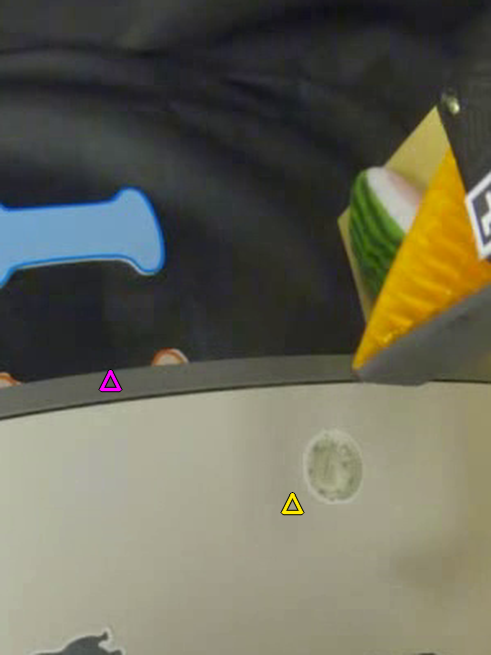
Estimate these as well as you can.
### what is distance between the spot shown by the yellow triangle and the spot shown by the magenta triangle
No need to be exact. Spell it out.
One hundred thirty-one millimetres

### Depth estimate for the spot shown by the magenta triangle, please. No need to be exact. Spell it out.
Two hundred sixty-one millimetres

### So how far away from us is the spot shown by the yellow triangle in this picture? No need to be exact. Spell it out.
Two hundred seventy-eight millimetres

